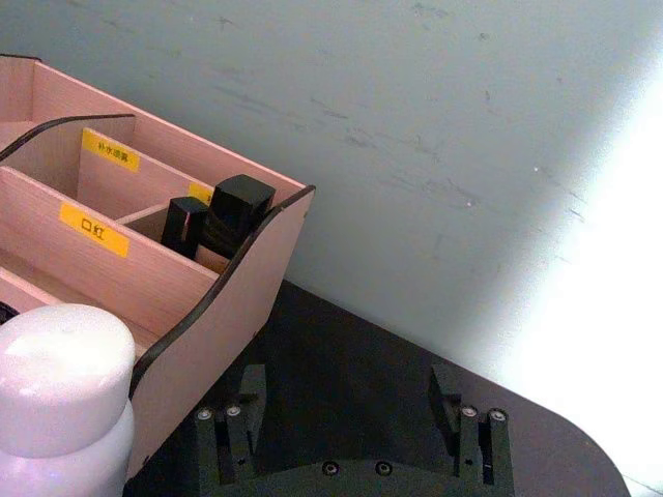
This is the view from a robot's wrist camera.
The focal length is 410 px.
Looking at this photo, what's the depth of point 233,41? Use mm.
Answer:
Approx. 388 mm.
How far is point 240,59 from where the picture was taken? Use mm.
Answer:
Approx. 392 mm.
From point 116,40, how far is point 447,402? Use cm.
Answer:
Approx. 46.9 cm.
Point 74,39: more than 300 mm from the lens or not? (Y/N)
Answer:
Y.
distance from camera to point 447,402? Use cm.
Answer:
Approx. 14.3 cm.
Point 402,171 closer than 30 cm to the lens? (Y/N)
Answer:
N.
